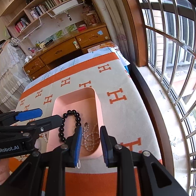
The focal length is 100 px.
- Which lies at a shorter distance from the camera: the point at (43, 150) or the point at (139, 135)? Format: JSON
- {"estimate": "point at (139, 135)"}
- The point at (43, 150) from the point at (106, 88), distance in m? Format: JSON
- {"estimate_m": 0.277}
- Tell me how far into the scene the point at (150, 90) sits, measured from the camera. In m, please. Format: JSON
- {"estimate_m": 0.643}
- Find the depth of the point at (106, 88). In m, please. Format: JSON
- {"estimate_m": 0.294}
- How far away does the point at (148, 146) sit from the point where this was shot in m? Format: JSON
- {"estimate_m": 0.158}
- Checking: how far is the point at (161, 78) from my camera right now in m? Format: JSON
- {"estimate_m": 0.612}
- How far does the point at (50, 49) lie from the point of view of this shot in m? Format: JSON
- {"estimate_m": 0.870}
